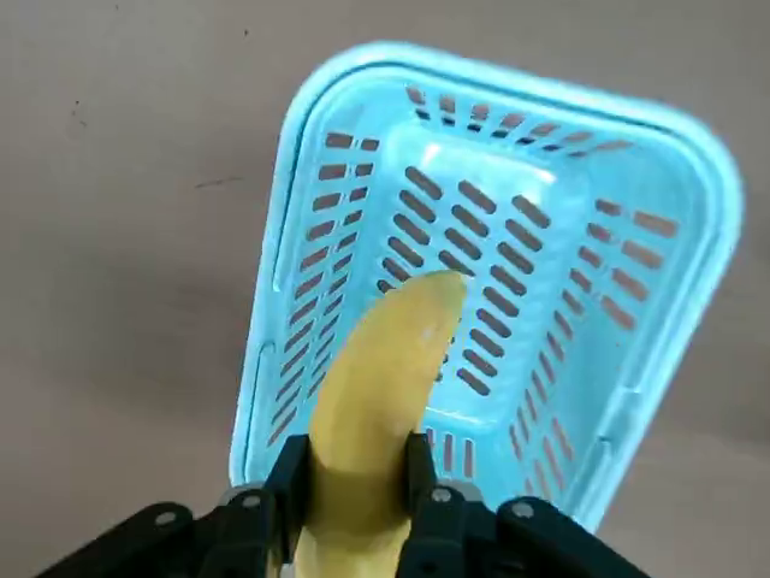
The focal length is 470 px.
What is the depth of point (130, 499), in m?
0.474
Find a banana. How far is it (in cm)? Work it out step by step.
Location: (375, 390)
Opposite edges: (315, 409), (408, 432)
Apparent size = sqrt((408 - 315)^2 + (432 - 409)^2) = 96 px
True size: about 3.0 cm
Distance from the camera = focal length * true size / apparent size = 470 * 3.0 / 96 = 14.7 cm
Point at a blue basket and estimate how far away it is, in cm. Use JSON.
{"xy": [586, 205], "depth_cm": 31.7}
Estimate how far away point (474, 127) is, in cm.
27.9
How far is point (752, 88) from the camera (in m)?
0.300
